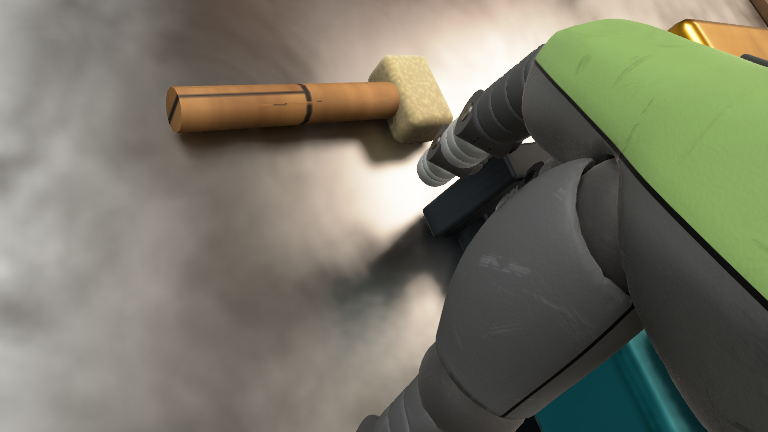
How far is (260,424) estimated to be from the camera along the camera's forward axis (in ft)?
0.591

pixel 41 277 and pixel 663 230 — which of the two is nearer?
pixel 663 230

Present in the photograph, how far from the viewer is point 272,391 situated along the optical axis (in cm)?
18.7

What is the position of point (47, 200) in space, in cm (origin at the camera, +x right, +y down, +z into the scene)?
(-10.2, -0.5, 17.8)

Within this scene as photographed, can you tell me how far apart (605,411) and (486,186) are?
0.287ft

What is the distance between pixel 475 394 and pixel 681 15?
1.743ft

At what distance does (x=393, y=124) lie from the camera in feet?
0.858

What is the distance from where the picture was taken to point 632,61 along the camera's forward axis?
96 millimetres

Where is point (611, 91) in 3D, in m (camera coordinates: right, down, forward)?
(0.036, -0.020, 0.094)

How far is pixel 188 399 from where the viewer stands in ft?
0.568

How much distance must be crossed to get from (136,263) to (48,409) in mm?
47

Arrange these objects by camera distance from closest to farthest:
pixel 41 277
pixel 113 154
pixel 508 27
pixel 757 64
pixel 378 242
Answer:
pixel 757 64 < pixel 41 277 < pixel 113 154 < pixel 378 242 < pixel 508 27

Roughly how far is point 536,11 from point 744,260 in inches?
14.37

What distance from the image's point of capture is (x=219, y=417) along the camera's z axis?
0.175 m

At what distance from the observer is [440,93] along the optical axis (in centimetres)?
26.6

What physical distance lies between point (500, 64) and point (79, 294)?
254mm

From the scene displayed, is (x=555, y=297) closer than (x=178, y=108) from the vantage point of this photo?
Yes

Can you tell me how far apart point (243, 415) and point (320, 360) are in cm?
3.2

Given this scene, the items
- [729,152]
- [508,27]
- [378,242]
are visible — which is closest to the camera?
[729,152]

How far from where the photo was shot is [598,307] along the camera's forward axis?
0.284 ft

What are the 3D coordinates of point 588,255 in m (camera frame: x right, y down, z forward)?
(0.029, 0.006, 0.085)

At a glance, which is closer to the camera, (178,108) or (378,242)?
(178,108)

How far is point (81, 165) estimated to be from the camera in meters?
0.188
